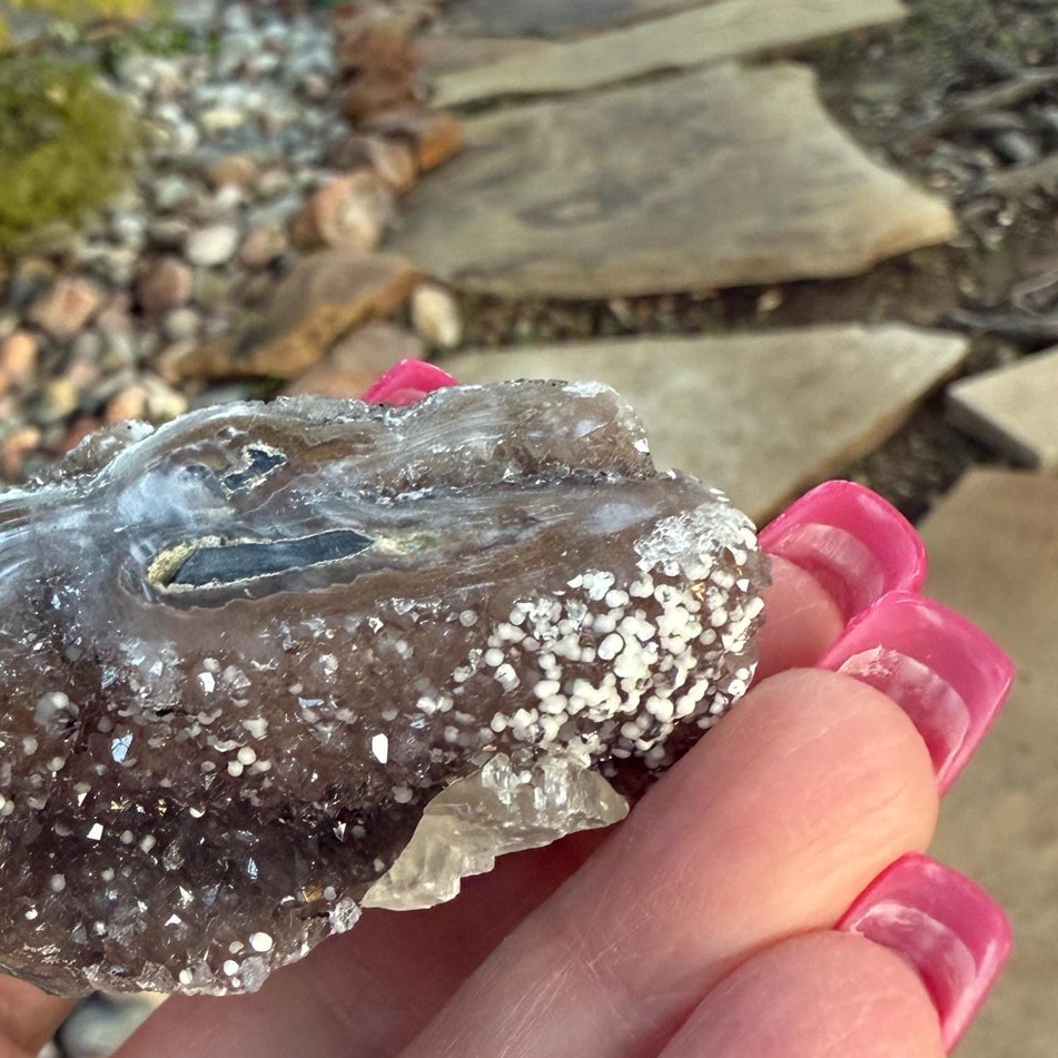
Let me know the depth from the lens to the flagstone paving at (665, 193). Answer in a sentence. From the viewpoint of this photo, the flagstone paving at (665, 193) is 2.35m away.
